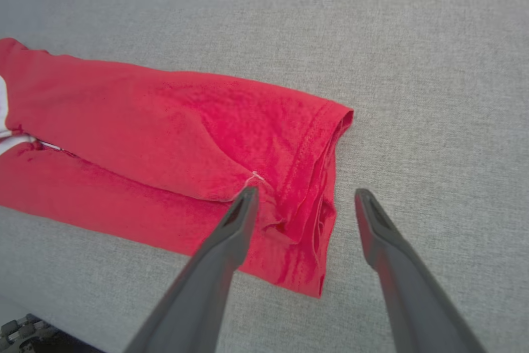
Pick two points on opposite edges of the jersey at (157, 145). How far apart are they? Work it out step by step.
Actual size ≈ 13.4 cm
Opposite edges: (133, 240), (176, 71)
Apparent size = sqrt((176 - 133)^2 + (240 - 71)^2) = 174 px
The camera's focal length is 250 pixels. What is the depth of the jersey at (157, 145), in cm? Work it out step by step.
Distance from the camera = focal length * actual size / apparent size = 250 * 13.4 / 174 = 19.3 cm
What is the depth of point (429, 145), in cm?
16.4
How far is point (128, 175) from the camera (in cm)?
18.5
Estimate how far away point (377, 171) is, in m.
0.16
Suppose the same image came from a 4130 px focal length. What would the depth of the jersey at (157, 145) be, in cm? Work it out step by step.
Distance from the camera = focal length * actual size / apparent size = 4130 * 13.4 / 174 = 318.1 cm
